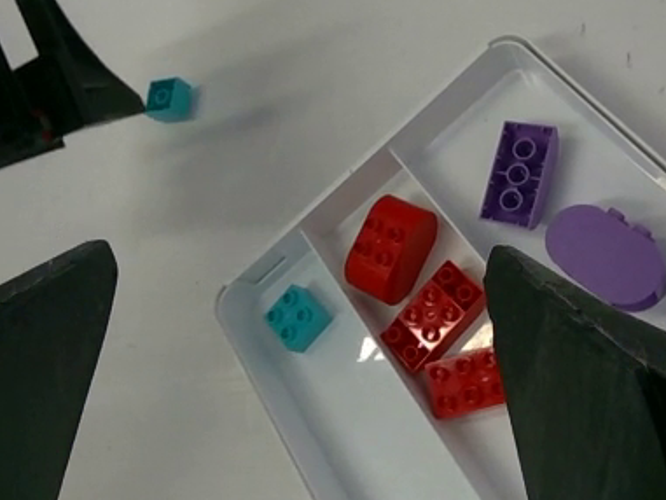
<question>the purple brick near 523,170 how wide
(in mm) Just the number.</question>
<answer>35</answer>
<question>need width of the small teal cube near 298,319
(in mm) Just the number.</question>
<answer>35</answer>
<question>What is the depth value of the white tray near 418,493, in mm? Just the number.</question>
<answer>396</answer>
<question>Before I go further, how long is the purple brick near 523,170, in mm? Just the number.</question>
<answer>60</answer>
